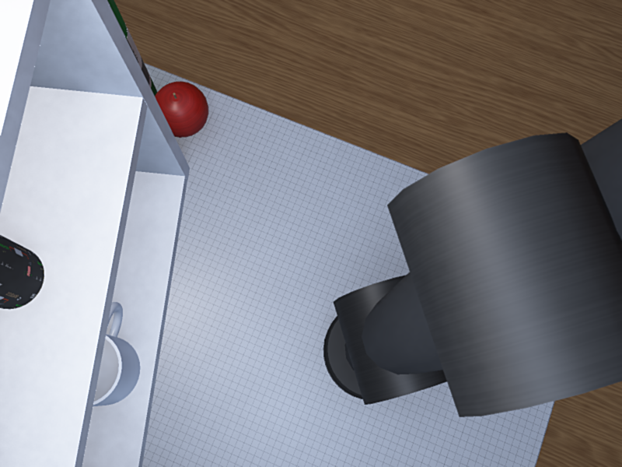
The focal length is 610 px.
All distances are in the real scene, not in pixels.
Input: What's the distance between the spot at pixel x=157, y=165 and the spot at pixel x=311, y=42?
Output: 897 millimeters
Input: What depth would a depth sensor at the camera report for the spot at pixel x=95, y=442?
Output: 684 millimeters
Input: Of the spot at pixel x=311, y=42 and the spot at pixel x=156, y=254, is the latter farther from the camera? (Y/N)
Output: N
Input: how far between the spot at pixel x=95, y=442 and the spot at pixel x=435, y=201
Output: 586 millimeters
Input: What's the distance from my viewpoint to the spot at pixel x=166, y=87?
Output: 749 millimeters
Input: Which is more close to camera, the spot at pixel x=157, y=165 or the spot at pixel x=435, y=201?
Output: the spot at pixel x=435, y=201
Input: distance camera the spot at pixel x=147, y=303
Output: 724 millimeters
